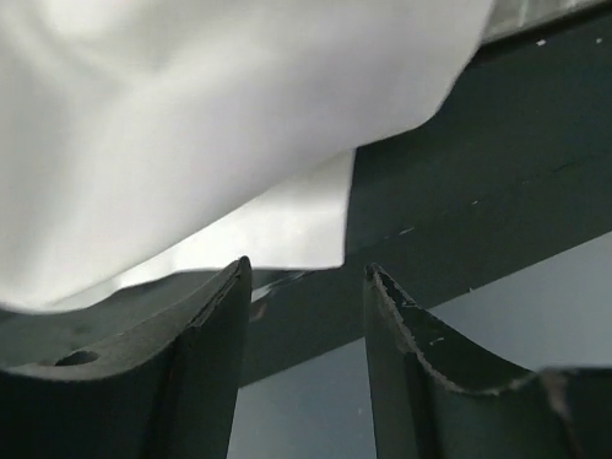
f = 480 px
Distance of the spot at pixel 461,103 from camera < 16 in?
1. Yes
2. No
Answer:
1
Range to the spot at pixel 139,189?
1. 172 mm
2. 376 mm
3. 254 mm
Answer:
1
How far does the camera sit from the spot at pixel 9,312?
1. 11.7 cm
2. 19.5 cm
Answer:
2
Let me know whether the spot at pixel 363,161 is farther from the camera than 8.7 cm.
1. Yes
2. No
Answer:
1
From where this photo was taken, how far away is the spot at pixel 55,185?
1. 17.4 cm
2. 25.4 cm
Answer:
1
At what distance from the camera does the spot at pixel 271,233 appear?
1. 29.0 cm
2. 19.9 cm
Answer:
2
